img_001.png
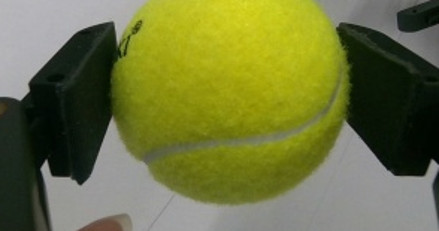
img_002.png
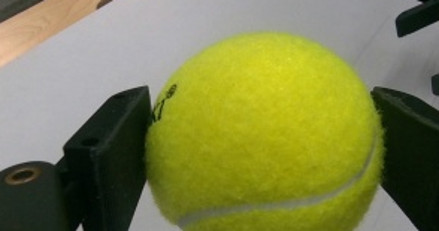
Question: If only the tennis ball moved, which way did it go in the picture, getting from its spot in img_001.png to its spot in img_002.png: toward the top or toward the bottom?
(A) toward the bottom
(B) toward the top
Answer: A

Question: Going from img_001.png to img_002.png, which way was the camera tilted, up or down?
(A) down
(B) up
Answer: B

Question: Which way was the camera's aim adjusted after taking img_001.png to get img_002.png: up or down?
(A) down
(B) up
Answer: B

